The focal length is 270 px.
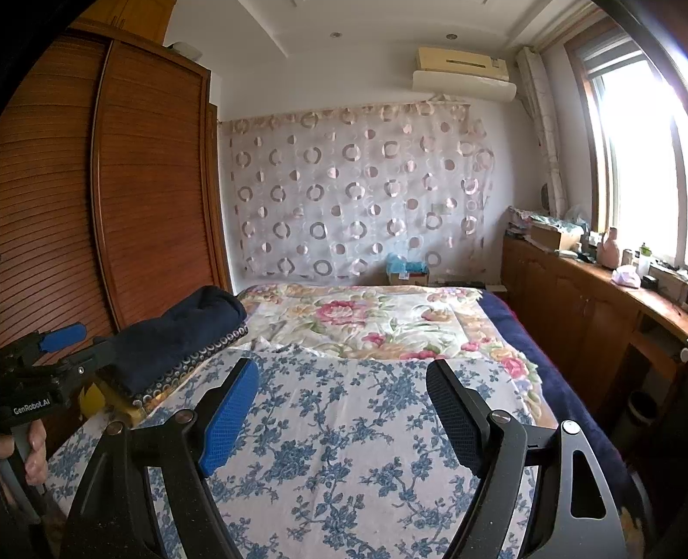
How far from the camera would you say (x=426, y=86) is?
163.3 centimetres

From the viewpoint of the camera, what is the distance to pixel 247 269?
7.533 feet

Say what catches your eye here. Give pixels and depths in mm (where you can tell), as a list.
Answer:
- dark navy garment (171, 336)
- circle-patterned curtain (353, 193): 2030 mm
- pink-flowered quilt (366, 318): 1159 mm

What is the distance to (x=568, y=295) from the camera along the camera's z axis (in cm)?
115.8

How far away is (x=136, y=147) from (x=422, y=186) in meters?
1.88

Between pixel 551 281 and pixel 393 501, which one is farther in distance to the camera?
pixel 551 281

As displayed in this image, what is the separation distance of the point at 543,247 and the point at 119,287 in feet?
7.30

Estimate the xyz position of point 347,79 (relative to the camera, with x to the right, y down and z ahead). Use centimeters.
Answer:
(2.9, -162.9, 176.4)

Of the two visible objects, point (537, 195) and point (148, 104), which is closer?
point (148, 104)

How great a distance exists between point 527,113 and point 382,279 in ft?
6.64

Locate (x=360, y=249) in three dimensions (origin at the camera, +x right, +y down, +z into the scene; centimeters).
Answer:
(12.6, -23.6, 214.2)

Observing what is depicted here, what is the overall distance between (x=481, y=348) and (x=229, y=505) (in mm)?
890

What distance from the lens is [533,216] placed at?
1.55 metres

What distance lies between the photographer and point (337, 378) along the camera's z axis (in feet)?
1.28

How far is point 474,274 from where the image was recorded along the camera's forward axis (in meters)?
2.08

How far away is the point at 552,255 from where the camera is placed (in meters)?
1.32

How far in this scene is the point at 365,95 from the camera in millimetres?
1792

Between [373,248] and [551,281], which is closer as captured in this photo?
[551,281]
